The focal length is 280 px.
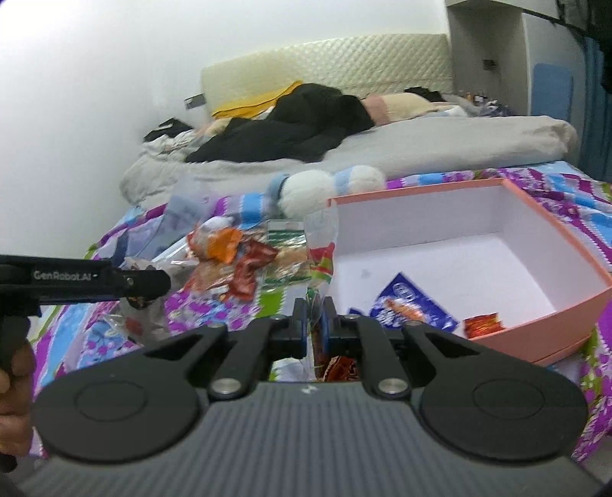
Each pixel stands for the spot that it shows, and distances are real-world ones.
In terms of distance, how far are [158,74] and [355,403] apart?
2.474m

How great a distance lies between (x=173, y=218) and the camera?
1.832 feet

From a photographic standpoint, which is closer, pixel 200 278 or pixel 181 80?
pixel 200 278

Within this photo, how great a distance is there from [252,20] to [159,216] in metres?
1.721

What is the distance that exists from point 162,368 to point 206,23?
2335 mm

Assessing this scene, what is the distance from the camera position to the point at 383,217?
473 mm

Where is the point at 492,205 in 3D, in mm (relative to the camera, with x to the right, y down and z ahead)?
(334, -58, 446)

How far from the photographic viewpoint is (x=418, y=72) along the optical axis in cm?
166.0

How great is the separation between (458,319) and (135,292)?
0.380 m

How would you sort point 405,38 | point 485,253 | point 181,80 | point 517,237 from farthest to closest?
1. point 181,80
2. point 405,38
3. point 485,253
4. point 517,237

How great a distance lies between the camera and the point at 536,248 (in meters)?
0.346

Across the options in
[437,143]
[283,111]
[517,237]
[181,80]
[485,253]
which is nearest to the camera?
[517,237]

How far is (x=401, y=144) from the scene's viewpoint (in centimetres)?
78.6

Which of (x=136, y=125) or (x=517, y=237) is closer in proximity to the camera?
(x=517, y=237)

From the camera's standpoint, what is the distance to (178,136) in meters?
1.761

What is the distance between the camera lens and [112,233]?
2.373 ft

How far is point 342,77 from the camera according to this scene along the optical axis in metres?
1.722

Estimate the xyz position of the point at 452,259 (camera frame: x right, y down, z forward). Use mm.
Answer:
(244, 38, 447)

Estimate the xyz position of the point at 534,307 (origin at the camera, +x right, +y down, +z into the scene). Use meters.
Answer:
(0.332, 0.105, 0.316)

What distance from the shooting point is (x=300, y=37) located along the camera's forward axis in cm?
164.8

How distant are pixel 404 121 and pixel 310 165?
0.467 metres

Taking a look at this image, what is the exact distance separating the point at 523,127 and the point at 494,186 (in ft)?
2.016

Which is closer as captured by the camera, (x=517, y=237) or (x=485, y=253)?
(x=517, y=237)
